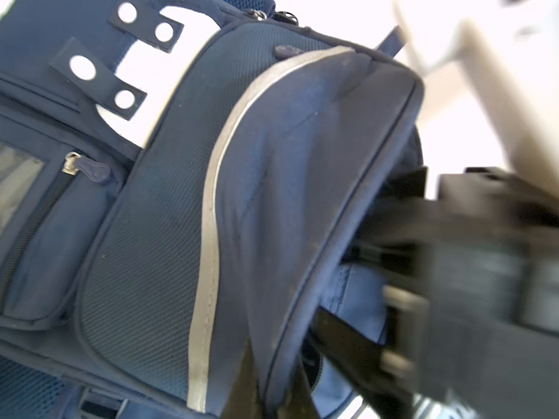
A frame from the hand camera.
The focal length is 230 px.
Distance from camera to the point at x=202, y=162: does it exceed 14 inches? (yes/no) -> no
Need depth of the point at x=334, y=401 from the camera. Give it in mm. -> It's roughly 133 millimetres from the lens.
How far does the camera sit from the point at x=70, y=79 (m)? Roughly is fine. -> Close to 0.15 metres.
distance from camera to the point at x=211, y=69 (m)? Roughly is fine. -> 0.17 metres or so.
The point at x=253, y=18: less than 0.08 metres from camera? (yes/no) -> no
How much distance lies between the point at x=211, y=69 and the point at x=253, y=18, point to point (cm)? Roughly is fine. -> Best guess: 7 centimetres.
